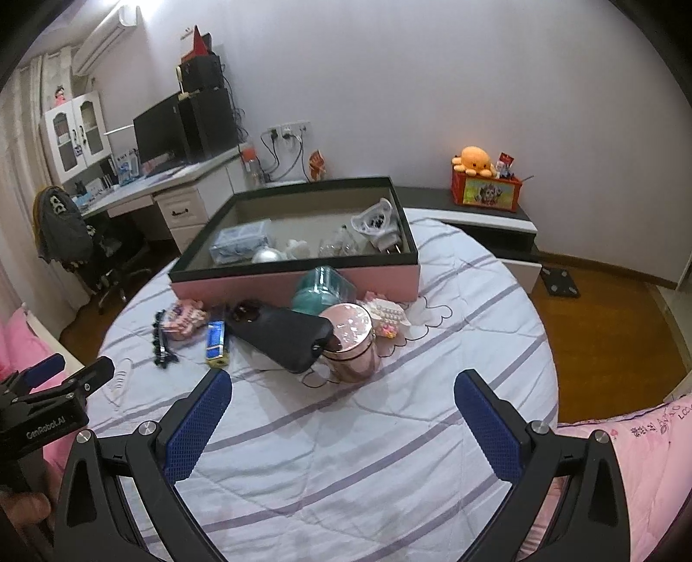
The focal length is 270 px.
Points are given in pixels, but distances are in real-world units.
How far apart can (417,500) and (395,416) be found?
0.069m

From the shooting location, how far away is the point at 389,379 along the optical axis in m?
0.210

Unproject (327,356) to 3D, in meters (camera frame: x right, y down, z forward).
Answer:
(-0.010, 0.043, 0.188)

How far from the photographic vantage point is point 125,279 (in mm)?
1532

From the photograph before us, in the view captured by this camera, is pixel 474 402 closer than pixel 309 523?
Yes

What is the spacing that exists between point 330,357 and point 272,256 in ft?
0.479

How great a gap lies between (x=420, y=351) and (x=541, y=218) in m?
1.573

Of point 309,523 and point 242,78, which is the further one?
point 242,78

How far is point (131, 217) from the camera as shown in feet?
4.708

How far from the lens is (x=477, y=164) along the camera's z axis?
38.06 inches

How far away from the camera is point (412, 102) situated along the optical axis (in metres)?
1.007

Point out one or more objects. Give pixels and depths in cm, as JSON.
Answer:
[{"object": "black hair clip", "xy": [160, 341], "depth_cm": 25.2}, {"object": "pink round tin", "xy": [350, 341], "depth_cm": 18.5}, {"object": "black phone case", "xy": [280, 335], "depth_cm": 19.6}, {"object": "teal jar", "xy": [322, 291], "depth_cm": 23.6}]

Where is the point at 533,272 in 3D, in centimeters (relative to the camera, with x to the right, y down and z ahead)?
(90.2, -11.2, 101.4)

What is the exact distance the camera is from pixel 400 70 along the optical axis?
901 mm

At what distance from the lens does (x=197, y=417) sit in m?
0.076

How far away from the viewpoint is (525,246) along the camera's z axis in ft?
3.284

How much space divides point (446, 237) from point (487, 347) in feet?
0.608

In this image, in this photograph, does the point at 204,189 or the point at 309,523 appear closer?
the point at 309,523
